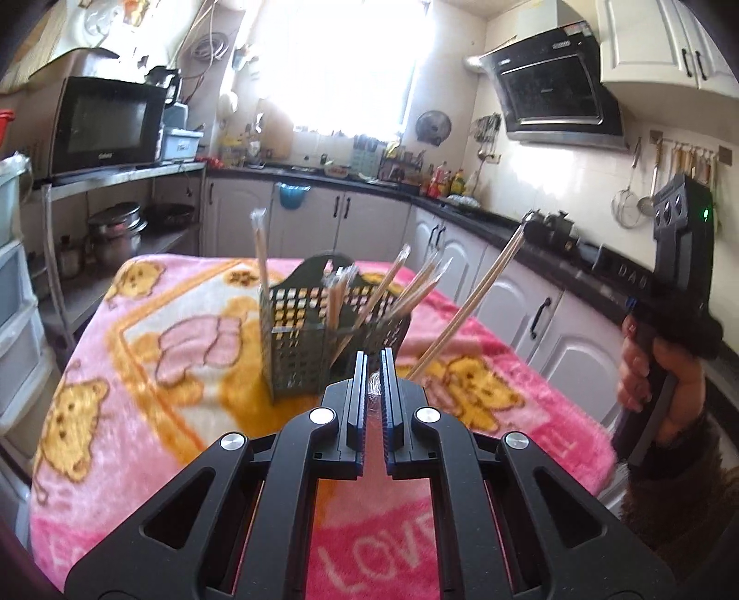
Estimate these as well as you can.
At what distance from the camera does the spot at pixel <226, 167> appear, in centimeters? 138.0 centimeters
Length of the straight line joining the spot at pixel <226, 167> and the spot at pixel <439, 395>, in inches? 63.7 inches
